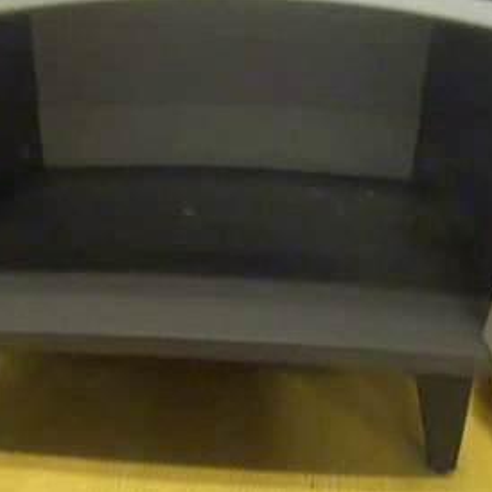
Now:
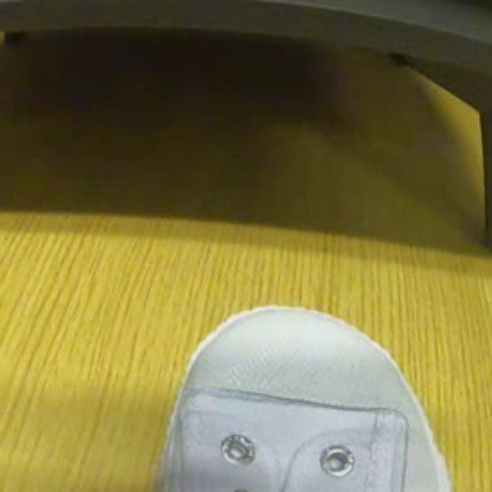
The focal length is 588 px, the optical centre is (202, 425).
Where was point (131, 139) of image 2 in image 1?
[172, 394]
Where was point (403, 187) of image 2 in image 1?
[369, 424]
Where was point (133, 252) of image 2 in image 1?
out of view
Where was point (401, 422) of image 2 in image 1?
out of view
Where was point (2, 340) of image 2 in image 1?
out of view
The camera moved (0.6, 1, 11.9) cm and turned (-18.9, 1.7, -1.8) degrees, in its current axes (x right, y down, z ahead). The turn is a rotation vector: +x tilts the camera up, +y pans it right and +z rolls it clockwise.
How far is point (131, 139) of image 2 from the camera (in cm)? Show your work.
Match in image 1: (172, 394)
Lens distortion: too large to triangulate
Depth ~ 27.7 cm
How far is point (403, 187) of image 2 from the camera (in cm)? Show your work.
Match in image 1: (369, 424)
Lens distortion: too large to triangulate
Depth ~ 26.1 cm
